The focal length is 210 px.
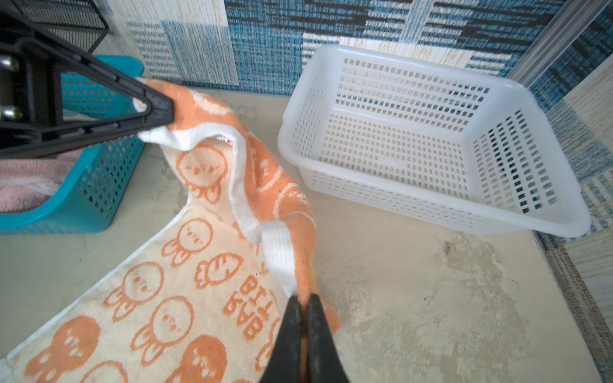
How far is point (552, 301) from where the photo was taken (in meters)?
0.284

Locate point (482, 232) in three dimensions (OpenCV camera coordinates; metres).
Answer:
(0.249, 0.057, 0.299)

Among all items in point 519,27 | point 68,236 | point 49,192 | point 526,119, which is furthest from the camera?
point 519,27

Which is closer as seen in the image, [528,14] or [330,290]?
[330,290]

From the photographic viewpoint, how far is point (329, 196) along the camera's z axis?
1.132 ft

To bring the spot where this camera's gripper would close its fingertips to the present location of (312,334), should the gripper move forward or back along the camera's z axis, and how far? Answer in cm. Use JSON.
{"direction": "back", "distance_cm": 2.3}

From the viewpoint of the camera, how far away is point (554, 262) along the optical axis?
31.7cm

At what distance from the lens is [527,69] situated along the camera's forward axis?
1.313 feet

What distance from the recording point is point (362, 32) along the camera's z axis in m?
0.397

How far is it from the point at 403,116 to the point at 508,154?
17.0cm

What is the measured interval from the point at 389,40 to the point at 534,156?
290mm

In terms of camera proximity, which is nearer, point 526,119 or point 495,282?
point 495,282

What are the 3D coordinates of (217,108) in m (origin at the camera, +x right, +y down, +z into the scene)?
(-0.054, -0.047, 0.137)

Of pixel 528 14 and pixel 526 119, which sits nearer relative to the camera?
pixel 526 119

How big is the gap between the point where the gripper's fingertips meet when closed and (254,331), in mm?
194

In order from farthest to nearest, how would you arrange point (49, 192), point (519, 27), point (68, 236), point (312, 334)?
point (519, 27) > point (68, 236) > point (49, 192) > point (312, 334)

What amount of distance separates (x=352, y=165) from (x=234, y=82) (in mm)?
328

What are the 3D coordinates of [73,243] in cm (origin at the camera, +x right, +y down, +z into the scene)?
(-30.7, 6.8, 28.7)

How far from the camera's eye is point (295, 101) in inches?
11.68

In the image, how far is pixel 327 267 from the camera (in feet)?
0.948

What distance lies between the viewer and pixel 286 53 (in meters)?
0.434

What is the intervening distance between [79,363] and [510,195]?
0.557 meters

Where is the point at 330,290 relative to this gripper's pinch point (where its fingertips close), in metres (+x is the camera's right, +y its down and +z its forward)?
(0.036, 0.071, 0.181)

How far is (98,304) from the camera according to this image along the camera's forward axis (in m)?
0.254

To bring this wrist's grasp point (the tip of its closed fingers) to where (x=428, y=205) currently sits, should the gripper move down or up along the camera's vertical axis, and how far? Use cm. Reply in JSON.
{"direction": "up", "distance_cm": 3.1}

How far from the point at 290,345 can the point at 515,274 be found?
38.5 centimetres

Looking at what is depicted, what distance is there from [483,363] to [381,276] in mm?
135
